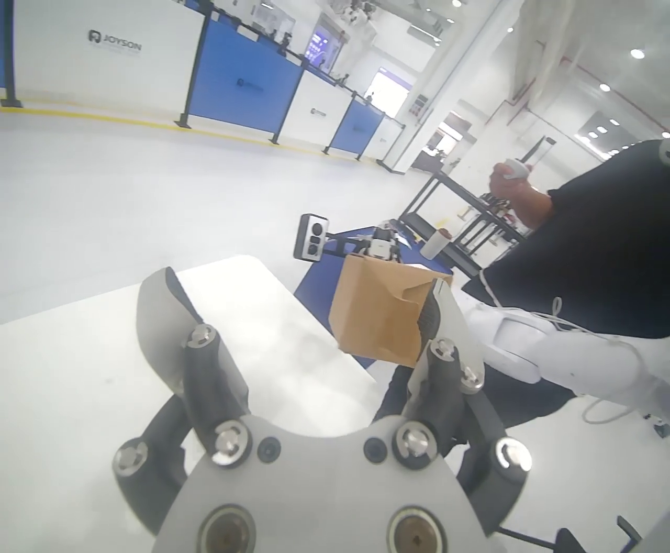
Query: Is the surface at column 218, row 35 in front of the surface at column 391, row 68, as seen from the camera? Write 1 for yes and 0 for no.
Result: 1
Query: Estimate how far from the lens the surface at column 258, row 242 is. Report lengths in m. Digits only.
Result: 2.05
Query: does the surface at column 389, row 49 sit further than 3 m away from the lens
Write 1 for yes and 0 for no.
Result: 1
